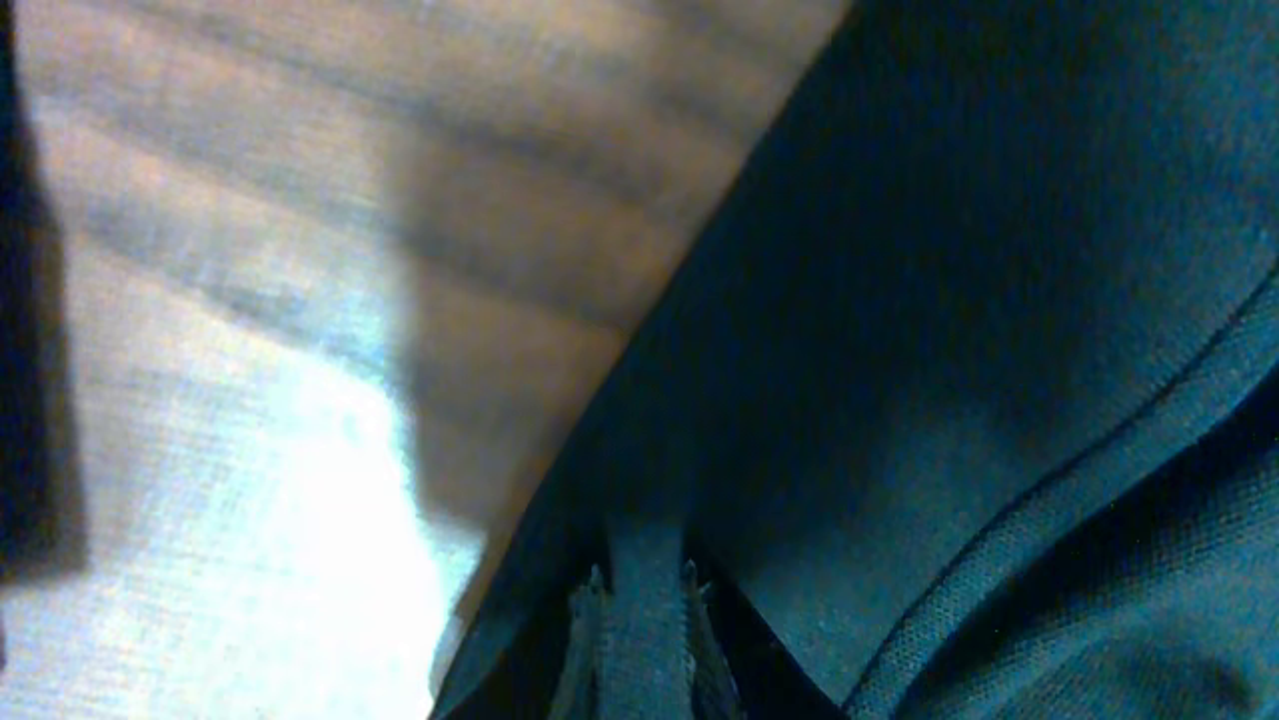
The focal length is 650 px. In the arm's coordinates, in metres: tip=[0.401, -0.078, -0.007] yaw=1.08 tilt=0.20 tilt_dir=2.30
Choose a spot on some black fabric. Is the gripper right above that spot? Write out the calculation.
Black fabric: pixel (962, 323)
Spot straight below the gripper: (635, 576)
Offset right in the picture ≈ 0.047 m
Offset up in the picture ≈ 0.039 m
Picture right, in the arm's axes = (cos(yaw), sin(yaw)) = (cos(1.08), sin(1.08)) = (0.471, 0.882)
Picture up, in the arm's axes = (-sin(yaw), cos(yaw)) = (-0.882, 0.471)
Move = offset right × picture right + offset up × picture up = 0.047 × (0.471, 0.882) + 0.039 × (-0.882, 0.471) = (-0.012, 0.060) m
New position = tip + move = (0.401, -0.078) + (-0.012, 0.060) = (0.389, -0.018) m
Distance to move = √((-0.012)² + 0.060²) = 0.061 m
Lined up (within 0.02 m)? 0.061 ≥ 0.02, so no
